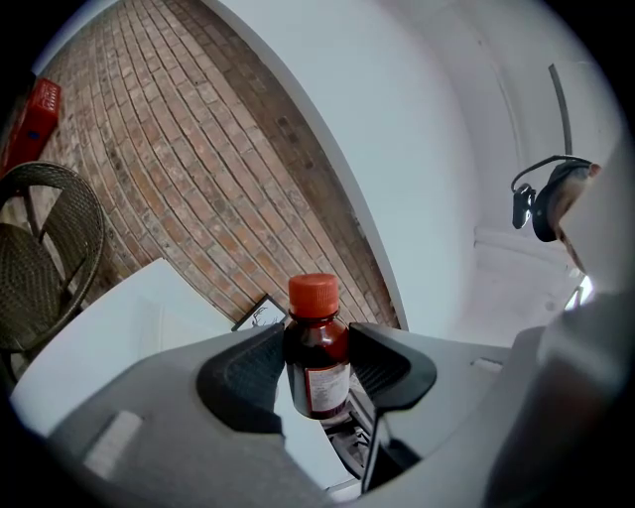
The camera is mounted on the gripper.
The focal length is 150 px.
what is distance between the surface at <249, 242> and the small dark-brown bottle at <317, 360>
(in inches)
If it isn't there, say 'null'. 19.7 inches
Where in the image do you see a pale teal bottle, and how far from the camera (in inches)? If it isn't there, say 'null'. null
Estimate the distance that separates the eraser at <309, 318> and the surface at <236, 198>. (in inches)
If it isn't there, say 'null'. null
